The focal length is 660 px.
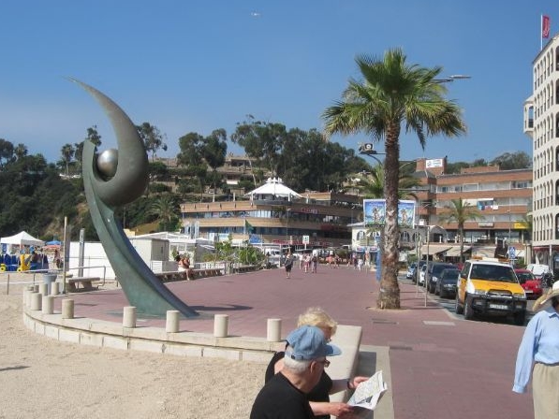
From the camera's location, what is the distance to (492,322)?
19255 millimetres

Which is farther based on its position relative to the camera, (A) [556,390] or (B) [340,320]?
(B) [340,320]

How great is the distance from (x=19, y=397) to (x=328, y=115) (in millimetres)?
14494

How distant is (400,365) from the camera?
422 inches

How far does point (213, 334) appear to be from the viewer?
11857 mm

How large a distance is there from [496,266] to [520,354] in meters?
15.7

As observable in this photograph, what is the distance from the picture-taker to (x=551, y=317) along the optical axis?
16.9ft

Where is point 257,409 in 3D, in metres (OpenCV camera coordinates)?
(-0.11, 0.97, 3.26)

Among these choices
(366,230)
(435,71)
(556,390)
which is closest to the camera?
(556,390)

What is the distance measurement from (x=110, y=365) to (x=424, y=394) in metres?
5.05

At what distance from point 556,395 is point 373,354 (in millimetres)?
5996

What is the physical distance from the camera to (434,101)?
1987cm

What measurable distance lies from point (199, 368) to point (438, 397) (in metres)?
3.80

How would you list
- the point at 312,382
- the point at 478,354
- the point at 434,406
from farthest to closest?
the point at 478,354 > the point at 434,406 > the point at 312,382

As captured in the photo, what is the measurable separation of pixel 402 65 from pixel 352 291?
1363 cm

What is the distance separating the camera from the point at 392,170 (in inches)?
809

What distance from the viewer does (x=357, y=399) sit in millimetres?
3817

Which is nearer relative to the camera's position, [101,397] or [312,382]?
[312,382]

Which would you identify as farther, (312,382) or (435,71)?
(435,71)

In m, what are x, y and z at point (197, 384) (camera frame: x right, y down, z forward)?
(-1.13, 2.41, 9.20)

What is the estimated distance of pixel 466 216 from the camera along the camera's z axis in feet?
244

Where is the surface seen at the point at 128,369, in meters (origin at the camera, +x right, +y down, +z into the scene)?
(-2.31, 2.46, 10.30)

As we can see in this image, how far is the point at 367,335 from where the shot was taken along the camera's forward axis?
1467cm
